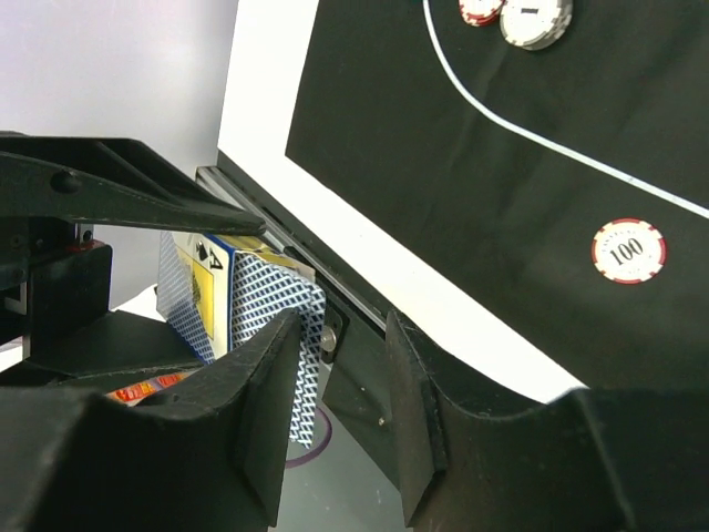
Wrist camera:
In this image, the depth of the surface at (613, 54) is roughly 25.6 cm.
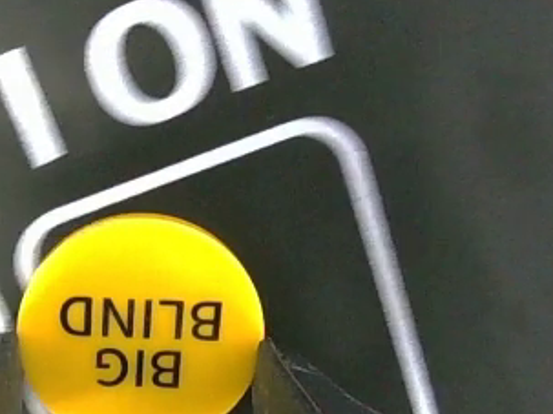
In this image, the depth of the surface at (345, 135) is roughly 14.6 cm.
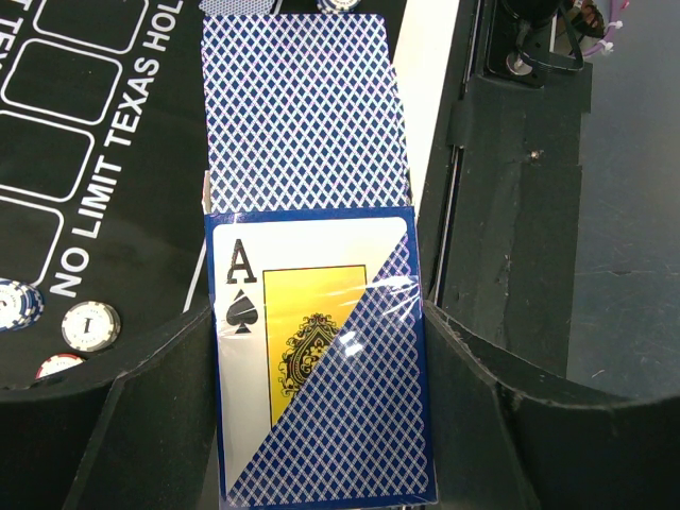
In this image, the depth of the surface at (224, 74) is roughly 13.5 cm.
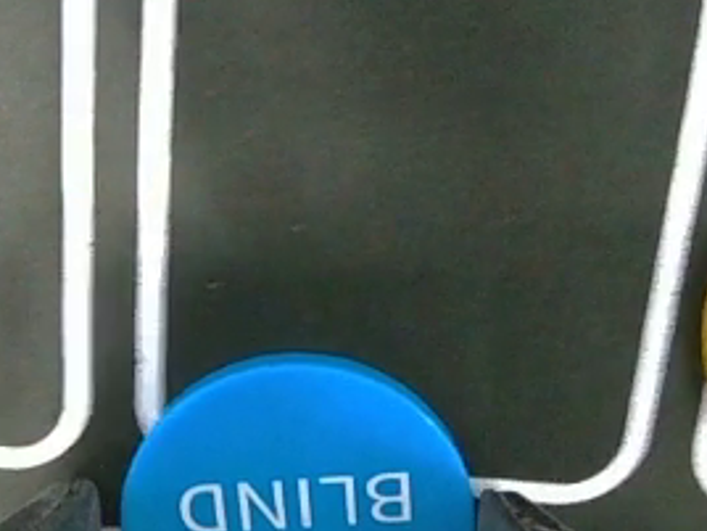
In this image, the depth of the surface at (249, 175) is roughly 13.6 cm.
